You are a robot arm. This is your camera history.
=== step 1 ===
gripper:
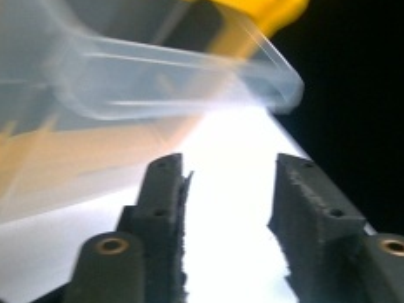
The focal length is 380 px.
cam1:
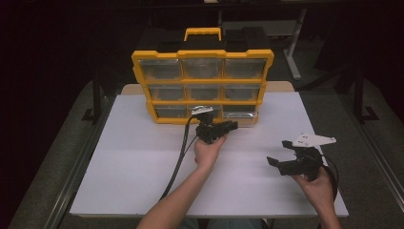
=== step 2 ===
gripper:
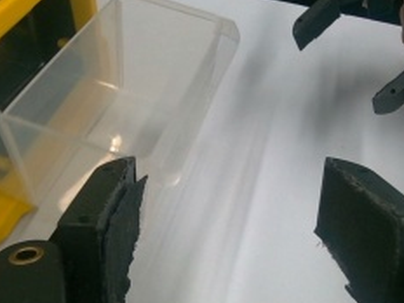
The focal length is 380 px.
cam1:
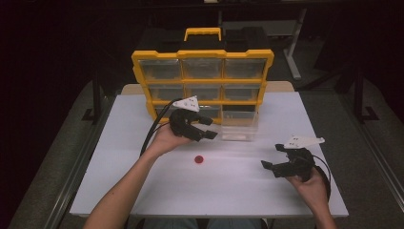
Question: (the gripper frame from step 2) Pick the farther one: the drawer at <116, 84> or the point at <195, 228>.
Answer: the drawer at <116, 84>

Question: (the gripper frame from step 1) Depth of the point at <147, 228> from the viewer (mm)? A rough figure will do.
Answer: 73 mm

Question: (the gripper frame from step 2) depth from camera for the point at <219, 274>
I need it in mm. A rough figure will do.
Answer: 230 mm

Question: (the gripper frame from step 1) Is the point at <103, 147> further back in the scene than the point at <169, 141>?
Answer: no

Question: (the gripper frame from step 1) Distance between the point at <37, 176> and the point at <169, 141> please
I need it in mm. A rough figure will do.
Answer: 85 mm

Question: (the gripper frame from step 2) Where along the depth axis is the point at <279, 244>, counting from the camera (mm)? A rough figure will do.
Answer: 247 mm

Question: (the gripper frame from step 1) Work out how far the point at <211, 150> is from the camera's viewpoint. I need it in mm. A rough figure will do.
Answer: 290 mm

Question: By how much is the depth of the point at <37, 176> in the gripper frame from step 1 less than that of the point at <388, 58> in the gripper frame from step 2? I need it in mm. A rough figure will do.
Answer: 219 mm

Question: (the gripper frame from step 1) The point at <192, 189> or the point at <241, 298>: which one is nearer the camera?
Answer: the point at <241, 298>

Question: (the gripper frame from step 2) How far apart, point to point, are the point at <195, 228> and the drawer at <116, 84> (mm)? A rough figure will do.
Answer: 134 mm

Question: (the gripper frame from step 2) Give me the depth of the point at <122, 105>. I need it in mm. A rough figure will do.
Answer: 308 mm

